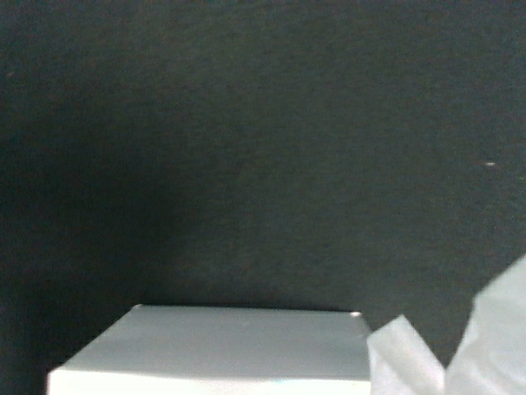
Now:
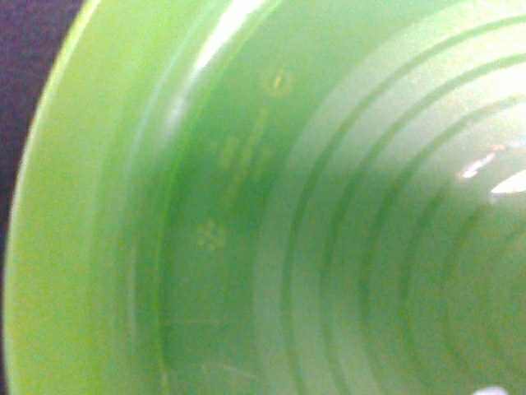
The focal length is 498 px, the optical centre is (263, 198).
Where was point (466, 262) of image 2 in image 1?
out of view
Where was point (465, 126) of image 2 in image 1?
out of view
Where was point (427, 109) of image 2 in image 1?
out of view
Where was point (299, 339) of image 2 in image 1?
out of view
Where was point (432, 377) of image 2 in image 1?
out of view
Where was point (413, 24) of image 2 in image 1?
out of view
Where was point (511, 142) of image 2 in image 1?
out of view
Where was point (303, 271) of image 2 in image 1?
out of view
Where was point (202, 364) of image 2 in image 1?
out of view
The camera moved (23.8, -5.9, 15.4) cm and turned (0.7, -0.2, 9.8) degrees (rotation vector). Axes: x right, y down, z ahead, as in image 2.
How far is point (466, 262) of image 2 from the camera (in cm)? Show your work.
Match in image 1: out of view, so can't triangulate
Depth by eye ≈ 9.2 cm
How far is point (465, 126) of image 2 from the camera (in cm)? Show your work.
Match in image 1: out of view, so can't triangulate
Depth by eye ≈ 9.2 cm
